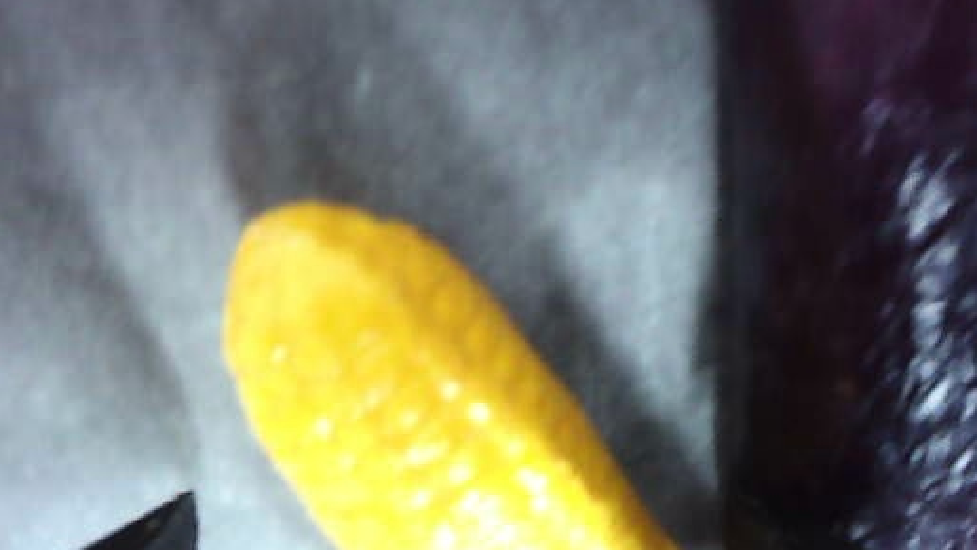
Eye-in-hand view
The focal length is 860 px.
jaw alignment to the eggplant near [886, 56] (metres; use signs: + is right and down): [0.043, -0.068]
